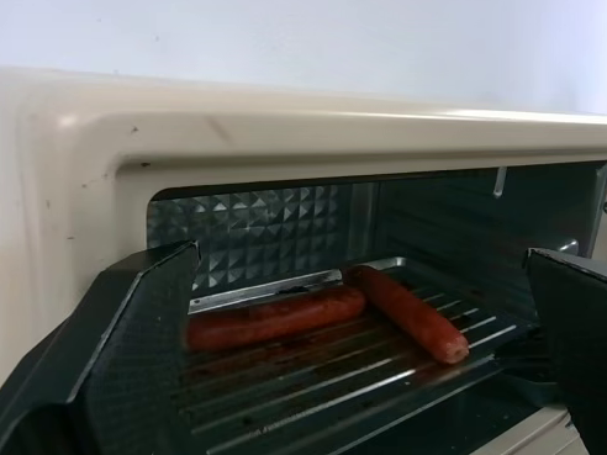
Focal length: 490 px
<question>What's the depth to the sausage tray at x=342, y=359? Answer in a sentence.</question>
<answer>The z-distance from the camera to the sausage tray at x=342, y=359 is 29.4 cm.</answer>
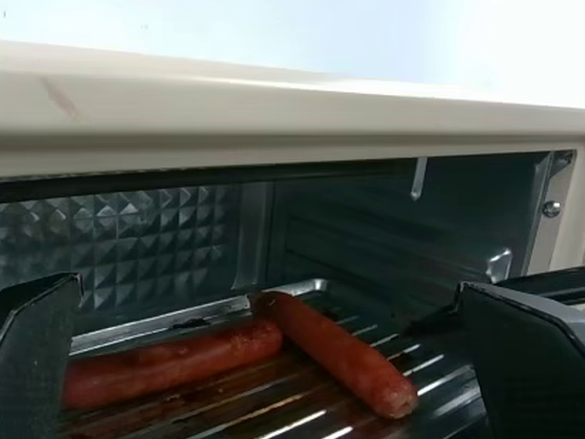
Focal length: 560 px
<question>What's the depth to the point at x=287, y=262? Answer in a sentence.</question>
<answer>The z-distance from the camera to the point at x=287, y=262 is 42.9 cm.</answer>
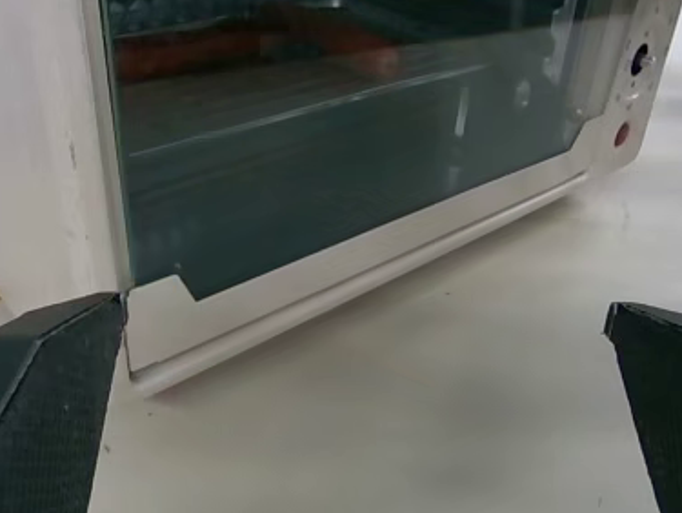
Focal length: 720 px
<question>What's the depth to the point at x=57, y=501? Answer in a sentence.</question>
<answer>The z-distance from the camera to the point at x=57, y=501 is 7.4 cm.</answer>
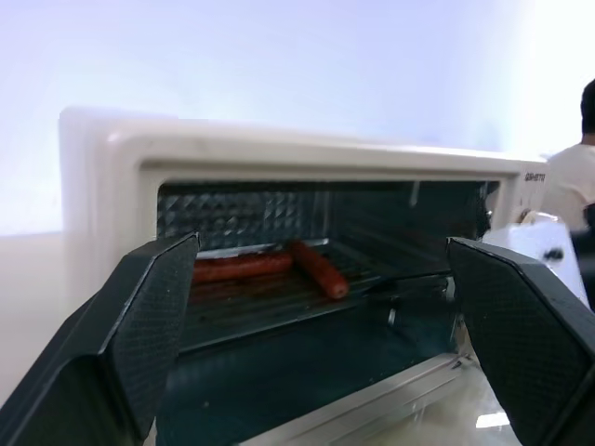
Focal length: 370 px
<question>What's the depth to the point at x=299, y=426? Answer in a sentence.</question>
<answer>The z-distance from the camera to the point at x=299, y=426 is 20.2 cm.</answer>
